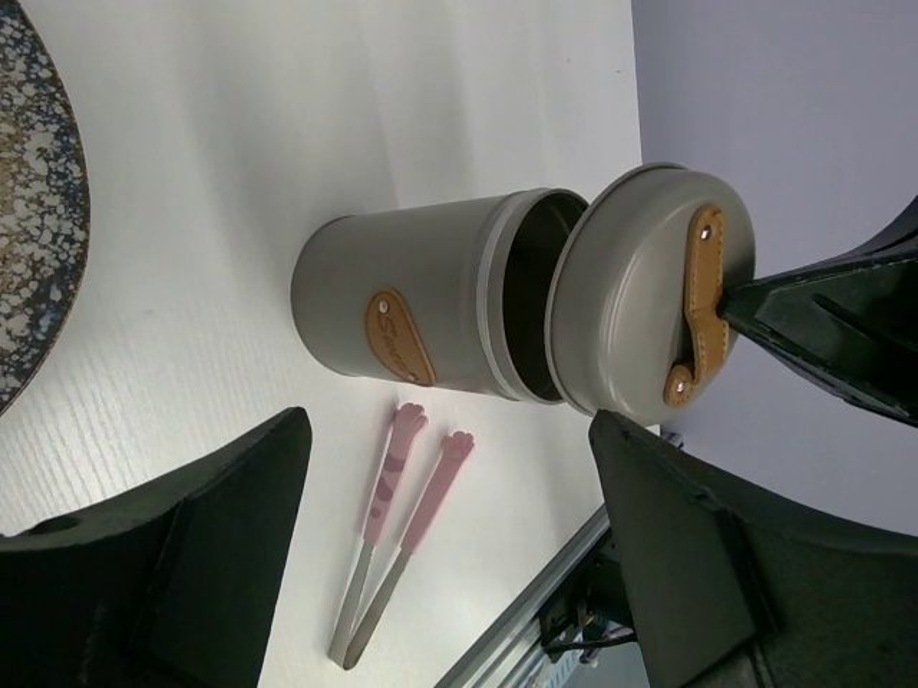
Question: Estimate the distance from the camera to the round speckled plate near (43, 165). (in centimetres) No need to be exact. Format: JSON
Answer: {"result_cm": 23}

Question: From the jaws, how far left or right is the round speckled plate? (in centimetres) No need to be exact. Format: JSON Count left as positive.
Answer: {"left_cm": 17}

